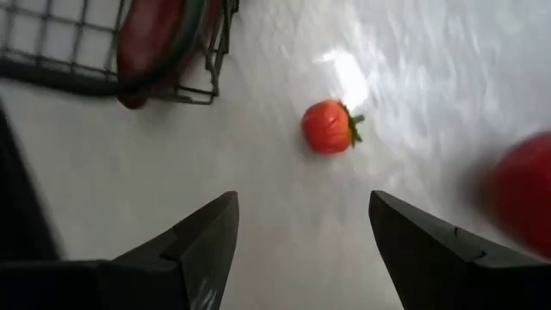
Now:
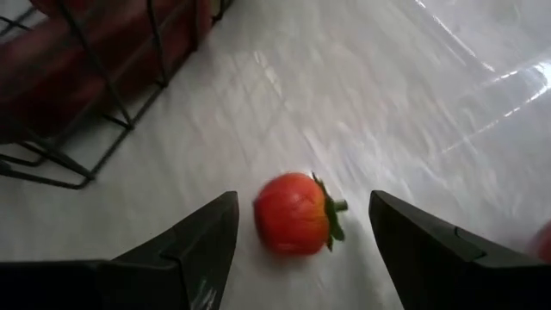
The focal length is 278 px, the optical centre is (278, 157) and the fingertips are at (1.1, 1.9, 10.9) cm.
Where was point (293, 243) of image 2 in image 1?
[326, 148]
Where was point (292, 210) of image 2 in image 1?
[326, 129]
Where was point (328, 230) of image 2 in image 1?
[350, 138]
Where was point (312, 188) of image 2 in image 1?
[339, 112]
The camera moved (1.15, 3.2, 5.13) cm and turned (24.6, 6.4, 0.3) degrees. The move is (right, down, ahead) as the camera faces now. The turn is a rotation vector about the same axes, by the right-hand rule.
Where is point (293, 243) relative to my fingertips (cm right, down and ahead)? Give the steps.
Match in image 1: (326, 148)
Lens distortion: small
Corrected for the turn = (326, 148) rotated by (-24.6, -6.4, -0.3) degrees = (297, 273)
Disparity in y = 273 - 243 = 30 px
Pixels from centre = 273 - 157 = 116 px
Depth = (focal length * move down - pixels from centre * move ahead) / disparity = (278 * 3.2 - 116 * 5.13) / 30 = (889.6 - 595.08) / 30 = 294.52 / 30 = 9.8 cm
Right of the camera = (x - centre x) * depth / focal length = (293 - 278) * 9.8 / 278 = 0.5 cm
Down from the camera = (y - centre y) * depth / focal length = (243 - 157) * 9.8 / 278 = 3.0 cm
Offset = (right, down, depth) - fingertips = (0.5, 3.0, 9.8) - (1.1, 1.9, 10.9) = (-0.6, 1.1, -1.1) cm
If I closed now, would that point be between the fingertips? yes
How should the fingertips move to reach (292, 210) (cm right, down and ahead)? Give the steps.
Match in image 1: (326, 129)
Lens distortion: small
Corrected for the turn = (326, 129) rotated by (-24.6, -6.4, -0.3) degrees = (296, 251)
Disparity in y = 251 - 210 = 41 px
Pixels from centre = 251 - 157 = 94 px
Depth = (focal length * move down - pixels from centre * move ahead) / disparity = (278 * 3.2 - 94 * 5.13) / 41 = (889.6 - 482.22) / 41 = 407.38 / 41 = 9.9 cm
Right of the camera = (x - centre x) * depth / focal length = (292 - 278) * 9.9 / 278 = 0.5 cm
Down from the camera = (y - centre y) * depth / focal length = (210 - 157) * 9.9 / 278 = 1.9 cm
Offset = (right, down, depth) - fingertips = (0.5, 1.9, 9.9) - (1.1, 1.9, 10.9) = (-0.6, 0.0, -1.0) cm
If I closed now, would that point be between the fingertips? yes
